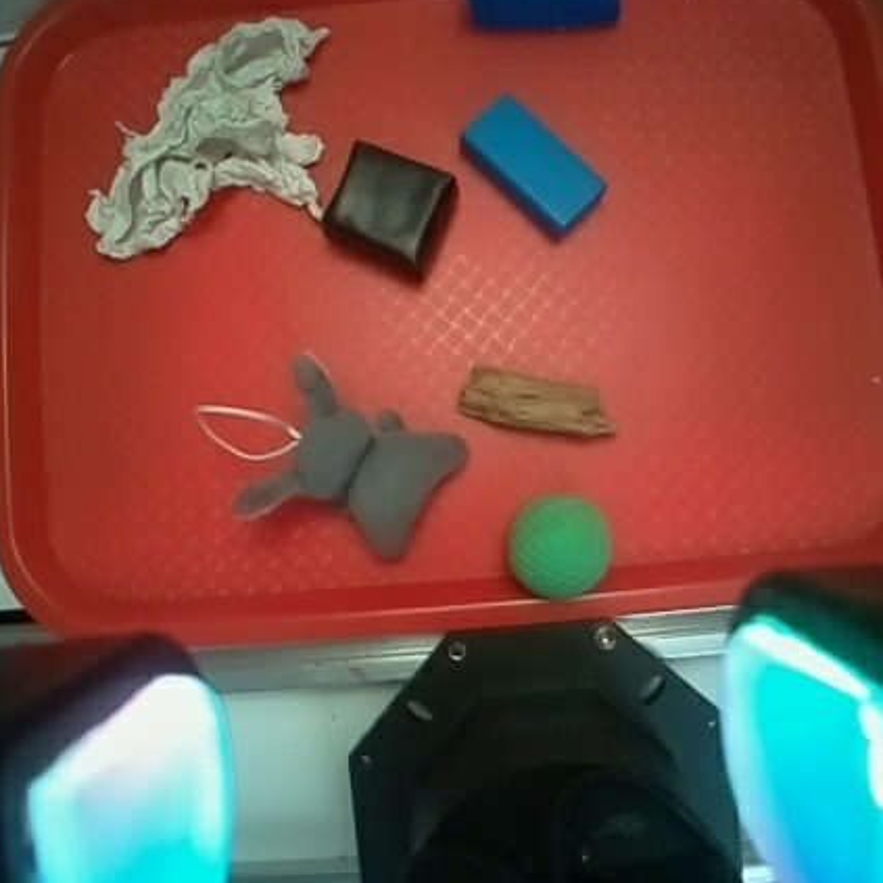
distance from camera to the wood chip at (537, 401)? 28.3 cm.
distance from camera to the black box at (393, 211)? 28.0 cm.
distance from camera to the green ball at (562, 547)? 26.4 cm.
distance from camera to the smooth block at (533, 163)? 29.1 cm.
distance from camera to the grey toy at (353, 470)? 26.4 cm.
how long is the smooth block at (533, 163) I'd guess 6.2 cm.
